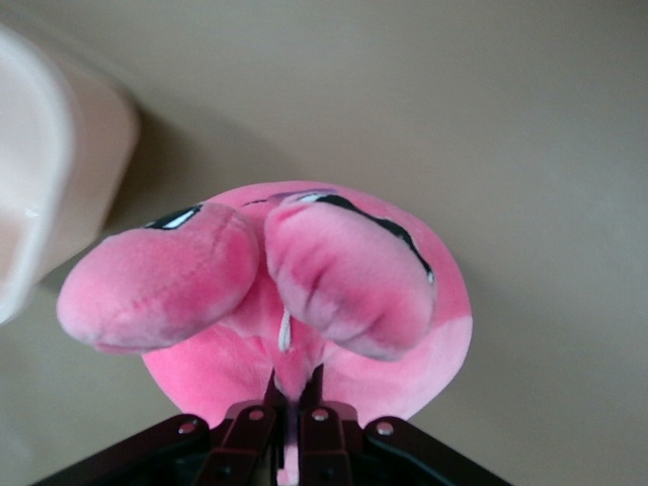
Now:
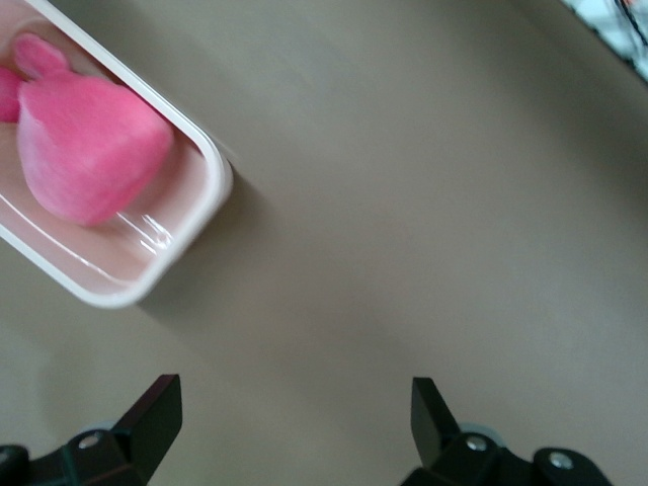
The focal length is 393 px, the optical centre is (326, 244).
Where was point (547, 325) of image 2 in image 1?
[604, 250]
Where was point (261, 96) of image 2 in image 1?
out of view
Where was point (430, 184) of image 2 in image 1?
[417, 75]
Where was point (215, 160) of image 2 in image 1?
[47, 94]
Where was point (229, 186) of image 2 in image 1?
[131, 134]
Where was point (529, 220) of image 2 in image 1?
[570, 104]
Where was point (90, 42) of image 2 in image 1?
out of view
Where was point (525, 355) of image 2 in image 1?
[576, 293]
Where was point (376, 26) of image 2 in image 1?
out of view
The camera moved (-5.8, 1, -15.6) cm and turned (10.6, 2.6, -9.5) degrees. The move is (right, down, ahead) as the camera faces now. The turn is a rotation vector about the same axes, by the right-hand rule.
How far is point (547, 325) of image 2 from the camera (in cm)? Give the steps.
In image 1: (604, 250)
Lens distortion: small
Without the rotation = (604, 250) rotated by (-10.6, -2.6, 9.5) degrees = (575, 367)
Parallax in y = 367 - 325 = 42 px
Pixels from centre = 367 - 244 = 123 px
Depth = (focal length * move down - pixels from centre * move ahead) / parallax = (393 * 1 - 123 * (-15.6)) / 42 = (393 - (-1918.8)) / 42 = 2311.8 / 42 = 55.0 cm
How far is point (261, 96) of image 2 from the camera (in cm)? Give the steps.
In image 1: out of view, so can't triangulate
Estimated depth ~ 53.8 cm
